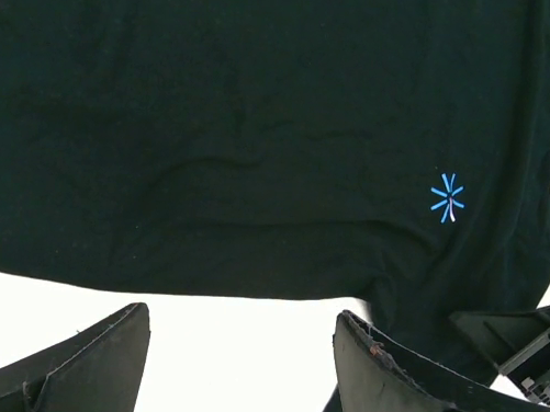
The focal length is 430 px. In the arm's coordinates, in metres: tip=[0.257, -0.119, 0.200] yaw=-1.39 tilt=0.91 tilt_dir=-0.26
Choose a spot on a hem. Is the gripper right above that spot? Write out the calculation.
Hem: pixel (181, 286)
Where the gripper would land: (127, 268)
Error right in the picture ≈ 0.040 m
Error up in the picture ≈ -0.015 m
Picture right, in the arm's axes = (cos(yaw), sin(yaw)) = (cos(-1.39), sin(-1.39)) = (0.180, -0.984)
Picture up, in the arm's axes = (-sin(yaw), cos(yaw)) = (0.984, 0.180)
Move = error right · picture right + error up · picture up = 0.040 · (0.180, -0.984) + (-0.015) · (0.984, 0.180) = (-0.008, -0.042) m
Target = tip + move = (0.257, -0.119) + (-0.008, -0.042) = (0.249, -0.161) m
Distance to move = √((-0.008)² + (-0.042)²) = 0.043 m
Lined up (within 0.02 m)? 0.043 ≥ 0.02, so no
